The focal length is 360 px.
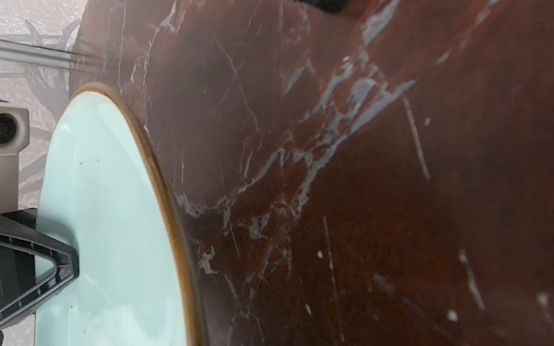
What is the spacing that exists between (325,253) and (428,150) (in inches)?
1.73

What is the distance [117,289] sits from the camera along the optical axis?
0.520ft

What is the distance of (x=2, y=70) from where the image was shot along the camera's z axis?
26.06 inches

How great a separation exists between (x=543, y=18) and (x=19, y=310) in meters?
0.255

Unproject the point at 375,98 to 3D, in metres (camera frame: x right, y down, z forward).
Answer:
(0.026, -0.020, 0.110)

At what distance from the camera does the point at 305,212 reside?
0.130m

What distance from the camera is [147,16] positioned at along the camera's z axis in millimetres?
276

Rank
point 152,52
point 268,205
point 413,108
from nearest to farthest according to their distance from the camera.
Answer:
point 413,108 < point 268,205 < point 152,52

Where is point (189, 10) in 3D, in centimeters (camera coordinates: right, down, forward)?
(-5.4, -9.3, 21.1)

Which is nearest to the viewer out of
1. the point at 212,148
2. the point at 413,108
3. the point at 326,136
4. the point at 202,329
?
the point at 202,329

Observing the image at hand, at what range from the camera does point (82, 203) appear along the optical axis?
174mm

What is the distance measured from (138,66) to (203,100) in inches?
5.36

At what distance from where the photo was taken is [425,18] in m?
0.100

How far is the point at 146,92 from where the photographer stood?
0.885 ft

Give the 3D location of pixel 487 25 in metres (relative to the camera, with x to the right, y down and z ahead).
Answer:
(0.044, -0.030, 0.089)

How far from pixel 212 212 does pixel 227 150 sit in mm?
32

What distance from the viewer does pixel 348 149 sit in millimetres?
116

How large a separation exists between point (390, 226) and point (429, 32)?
1.85 inches

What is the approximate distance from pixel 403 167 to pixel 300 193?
39 mm

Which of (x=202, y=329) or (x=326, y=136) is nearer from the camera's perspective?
(x=202, y=329)

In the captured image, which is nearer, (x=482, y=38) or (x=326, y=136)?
(x=482, y=38)

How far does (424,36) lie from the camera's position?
10.0cm

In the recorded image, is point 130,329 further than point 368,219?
Yes
